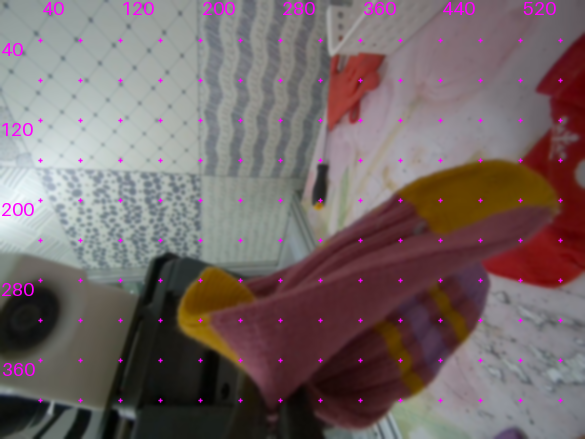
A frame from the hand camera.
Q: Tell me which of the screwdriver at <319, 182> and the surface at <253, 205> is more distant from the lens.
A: The more distant is the surface at <253, 205>.
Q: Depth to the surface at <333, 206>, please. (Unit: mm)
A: About 484mm from the camera.
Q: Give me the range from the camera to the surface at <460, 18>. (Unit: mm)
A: Estimated at 248mm.
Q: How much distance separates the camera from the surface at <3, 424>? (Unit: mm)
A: It's 115mm away.
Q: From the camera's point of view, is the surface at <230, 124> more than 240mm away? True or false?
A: true
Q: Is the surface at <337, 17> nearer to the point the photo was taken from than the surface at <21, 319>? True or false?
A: false
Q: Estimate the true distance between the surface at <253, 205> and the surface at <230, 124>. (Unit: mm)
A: Just about 223mm.
